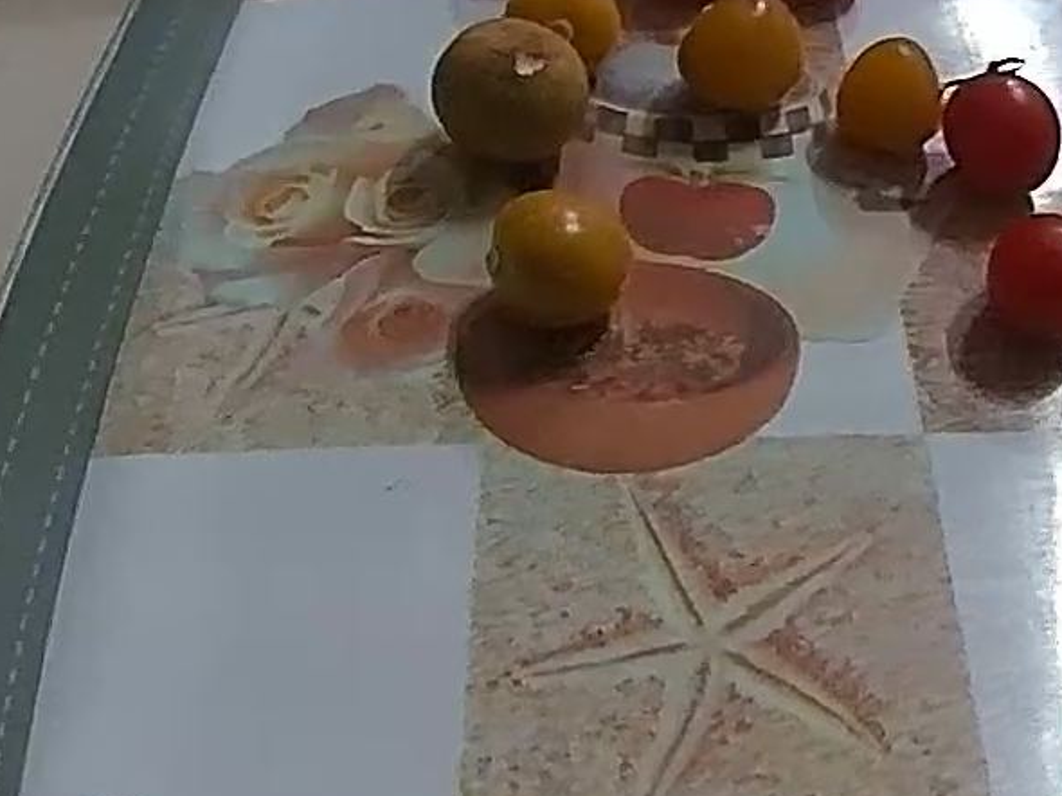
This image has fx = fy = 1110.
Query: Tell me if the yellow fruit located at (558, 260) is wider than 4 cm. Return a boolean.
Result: false
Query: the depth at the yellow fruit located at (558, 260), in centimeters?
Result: 15.7
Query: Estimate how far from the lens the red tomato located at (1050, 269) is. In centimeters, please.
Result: 15.7
